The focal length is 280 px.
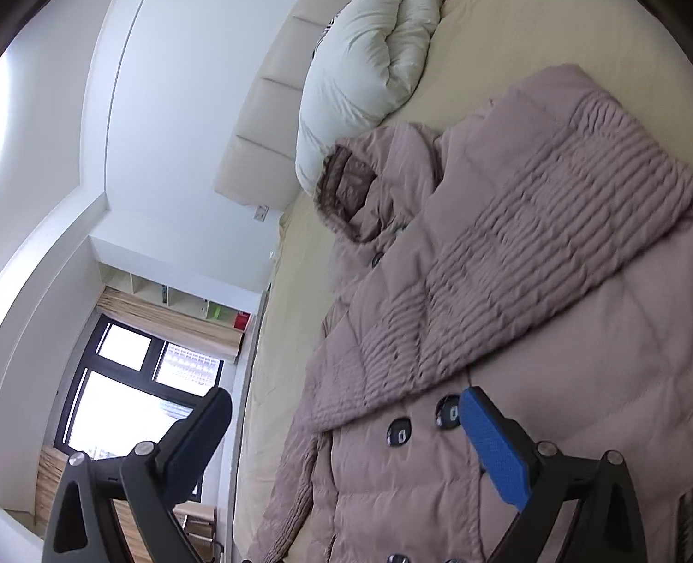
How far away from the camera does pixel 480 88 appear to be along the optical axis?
0.927 ft

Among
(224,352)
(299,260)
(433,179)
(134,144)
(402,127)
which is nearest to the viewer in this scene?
(433,179)

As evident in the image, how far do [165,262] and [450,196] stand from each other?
242.1 centimetres

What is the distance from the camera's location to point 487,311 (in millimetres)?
150

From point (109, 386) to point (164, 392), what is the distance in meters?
0.609

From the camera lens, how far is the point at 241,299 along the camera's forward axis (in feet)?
7.691

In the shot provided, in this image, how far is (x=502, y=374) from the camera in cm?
14.1

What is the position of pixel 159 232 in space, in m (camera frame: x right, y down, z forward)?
(-1.671, -0.475, 2.124)

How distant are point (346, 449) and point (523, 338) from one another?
0.714 ft

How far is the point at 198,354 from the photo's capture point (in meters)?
2.534

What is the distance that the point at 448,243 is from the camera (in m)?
0.207

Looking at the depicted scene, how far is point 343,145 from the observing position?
0.442m

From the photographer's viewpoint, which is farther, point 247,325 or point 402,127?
point 247,325

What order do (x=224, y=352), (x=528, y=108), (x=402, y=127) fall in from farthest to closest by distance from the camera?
1. (x=224, y=352)
2. (x=402, y=127)
3. (x=528, y=108)

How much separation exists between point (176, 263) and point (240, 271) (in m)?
0.574

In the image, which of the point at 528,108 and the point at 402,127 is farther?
the point at 402,127

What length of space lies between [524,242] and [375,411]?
0.195m

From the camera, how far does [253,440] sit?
79.6cm

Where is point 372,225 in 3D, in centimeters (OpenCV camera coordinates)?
(3.8, -8.4, 41.9)

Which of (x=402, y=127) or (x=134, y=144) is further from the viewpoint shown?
(x=134, y=144)

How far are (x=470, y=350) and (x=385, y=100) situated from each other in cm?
60.7

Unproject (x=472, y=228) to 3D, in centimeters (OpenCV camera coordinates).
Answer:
(9.0, -4.0, 18.8)

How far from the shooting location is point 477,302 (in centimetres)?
15.9
